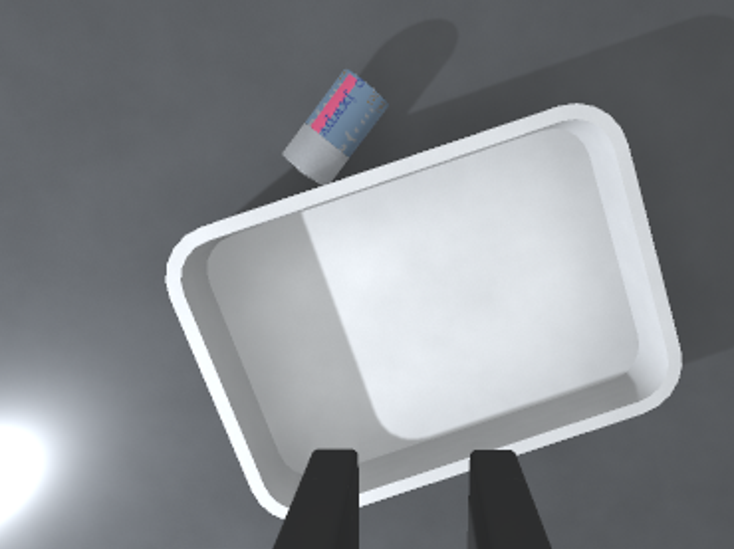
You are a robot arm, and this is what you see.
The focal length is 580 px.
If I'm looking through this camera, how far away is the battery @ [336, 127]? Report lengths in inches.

10.7

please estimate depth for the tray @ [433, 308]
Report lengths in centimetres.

30.1

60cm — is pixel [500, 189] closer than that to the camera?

Yes

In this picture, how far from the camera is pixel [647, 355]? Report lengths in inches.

11.2

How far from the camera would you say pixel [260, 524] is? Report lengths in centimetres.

32.7

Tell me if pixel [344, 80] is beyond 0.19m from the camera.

Yes

